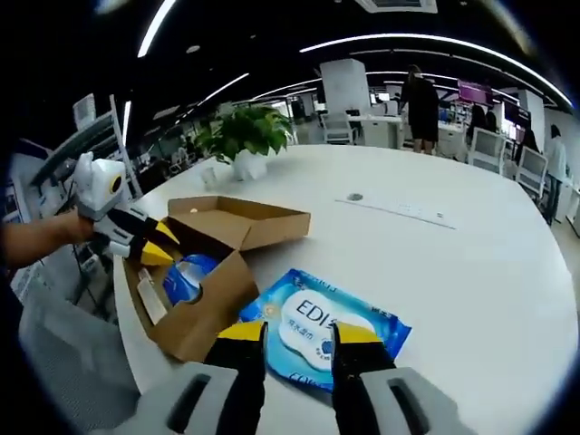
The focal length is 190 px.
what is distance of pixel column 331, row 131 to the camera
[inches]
approximately 114.6 in
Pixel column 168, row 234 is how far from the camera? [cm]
approximately 24.1 cm
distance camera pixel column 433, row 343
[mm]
approximately 156 mm
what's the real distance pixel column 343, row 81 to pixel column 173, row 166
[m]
approximately 5.270 m
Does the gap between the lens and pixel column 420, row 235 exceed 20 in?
no
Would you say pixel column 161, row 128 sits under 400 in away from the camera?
yes
